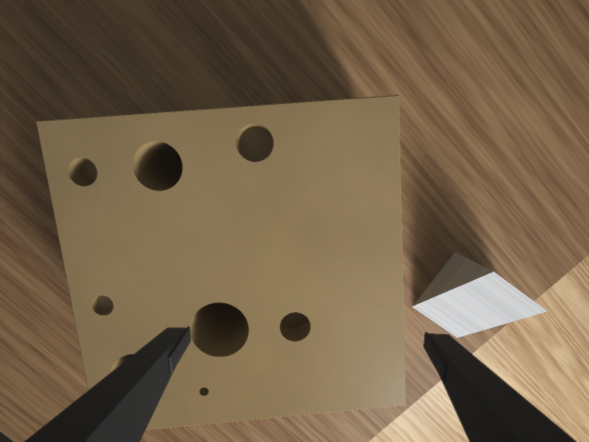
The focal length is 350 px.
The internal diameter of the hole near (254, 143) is 17 millimetres.
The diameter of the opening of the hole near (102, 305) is 10 millimetres.
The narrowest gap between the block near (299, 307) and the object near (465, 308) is 28 millimetres.
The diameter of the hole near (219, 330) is 29 millimetres.
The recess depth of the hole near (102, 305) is 5 millimetres.
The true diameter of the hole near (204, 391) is 5 millimetres.
